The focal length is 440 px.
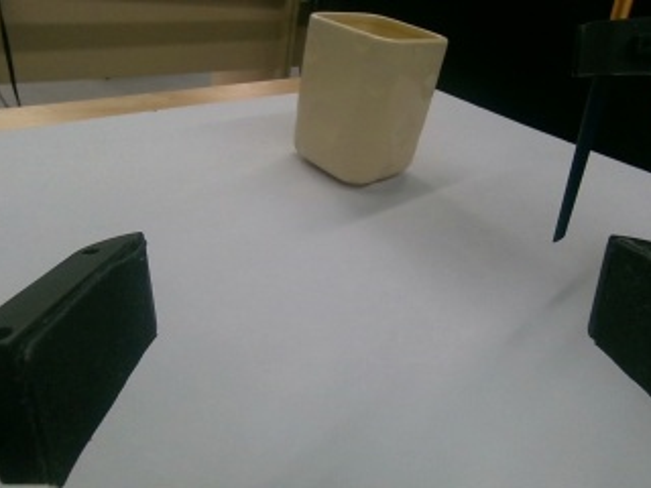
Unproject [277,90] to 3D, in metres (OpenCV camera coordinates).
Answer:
(-0.061, -0.197, 0.564)

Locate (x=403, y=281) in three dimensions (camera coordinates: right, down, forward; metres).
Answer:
(0.046, 0.022, 0.260)

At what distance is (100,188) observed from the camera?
0.948 ft

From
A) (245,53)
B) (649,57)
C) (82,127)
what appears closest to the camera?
(649,57)

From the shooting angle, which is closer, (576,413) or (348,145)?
(576,413)

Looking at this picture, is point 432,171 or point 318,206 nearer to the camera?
point 318,206

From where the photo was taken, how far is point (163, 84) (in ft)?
5.215

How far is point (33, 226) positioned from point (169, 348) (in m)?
0.123

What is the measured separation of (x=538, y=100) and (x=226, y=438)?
88.4 cm

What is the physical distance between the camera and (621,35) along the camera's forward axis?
19.6 centimetres

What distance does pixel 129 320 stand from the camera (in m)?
0.082

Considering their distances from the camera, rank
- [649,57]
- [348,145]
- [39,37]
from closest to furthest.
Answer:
[649,57] → [348,145] → [39,37]

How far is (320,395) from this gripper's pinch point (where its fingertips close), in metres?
0.097

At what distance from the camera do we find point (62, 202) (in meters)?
0.270

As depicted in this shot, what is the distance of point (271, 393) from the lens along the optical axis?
7.29 inches

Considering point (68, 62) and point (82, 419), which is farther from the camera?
point (68, 62)

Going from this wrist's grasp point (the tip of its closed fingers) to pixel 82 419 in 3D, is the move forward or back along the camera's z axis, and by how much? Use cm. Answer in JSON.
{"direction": "back", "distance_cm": 4.5}

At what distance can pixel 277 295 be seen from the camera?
233 mm

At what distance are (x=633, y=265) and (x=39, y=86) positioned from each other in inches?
64.43

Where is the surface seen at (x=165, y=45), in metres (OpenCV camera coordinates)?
(-0.548, -0.682, 1.502)

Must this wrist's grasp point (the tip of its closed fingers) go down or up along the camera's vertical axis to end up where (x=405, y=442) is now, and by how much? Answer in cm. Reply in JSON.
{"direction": "down", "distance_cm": 7.4}

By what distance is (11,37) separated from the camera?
1223mm

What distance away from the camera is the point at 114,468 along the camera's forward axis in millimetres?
152

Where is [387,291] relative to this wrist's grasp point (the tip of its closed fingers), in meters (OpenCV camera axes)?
(0.025, 0.021, 0.138)

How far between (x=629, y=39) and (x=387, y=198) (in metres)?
0.177

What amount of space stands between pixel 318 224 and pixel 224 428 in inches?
6.05

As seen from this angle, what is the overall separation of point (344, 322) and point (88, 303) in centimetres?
16.5
